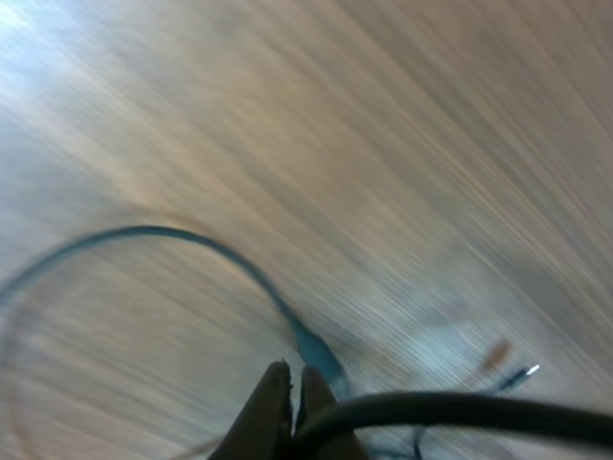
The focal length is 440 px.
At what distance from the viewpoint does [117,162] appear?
7.46 inches

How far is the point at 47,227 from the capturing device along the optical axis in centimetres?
18.6

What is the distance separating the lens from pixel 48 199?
0.604ft

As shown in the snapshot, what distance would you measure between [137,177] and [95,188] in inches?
0.71

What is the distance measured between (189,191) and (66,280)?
6.8 centimetres

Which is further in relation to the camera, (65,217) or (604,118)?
(604,118)

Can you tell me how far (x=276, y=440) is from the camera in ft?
0.208

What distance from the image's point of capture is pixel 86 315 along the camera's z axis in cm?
19.9

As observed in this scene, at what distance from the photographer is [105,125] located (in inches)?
7.28

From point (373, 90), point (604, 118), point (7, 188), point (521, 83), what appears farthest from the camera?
point (604, 118)

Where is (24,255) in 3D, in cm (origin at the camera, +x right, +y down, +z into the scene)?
(-12.3, 1.1, 18.6)

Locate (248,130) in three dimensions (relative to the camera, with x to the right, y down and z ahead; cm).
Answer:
(-2.7, -4.7, 20.4)

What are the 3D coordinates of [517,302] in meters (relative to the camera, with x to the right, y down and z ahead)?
(0.135, 0.046, 0.279)

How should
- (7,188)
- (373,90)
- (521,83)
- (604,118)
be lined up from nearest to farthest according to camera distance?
(7,188)
(373,90)
(521,83)
(604,118)

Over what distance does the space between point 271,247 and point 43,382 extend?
0.125m

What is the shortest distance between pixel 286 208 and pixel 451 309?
123mm

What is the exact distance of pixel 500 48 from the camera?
236mm

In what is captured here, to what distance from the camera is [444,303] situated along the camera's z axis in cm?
26.1

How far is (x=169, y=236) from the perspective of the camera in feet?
0.667

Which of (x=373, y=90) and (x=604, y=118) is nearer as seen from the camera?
(x=373, y=90)

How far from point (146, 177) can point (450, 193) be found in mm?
161

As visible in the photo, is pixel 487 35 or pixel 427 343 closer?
pixel 487 35

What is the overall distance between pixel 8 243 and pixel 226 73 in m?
0.120
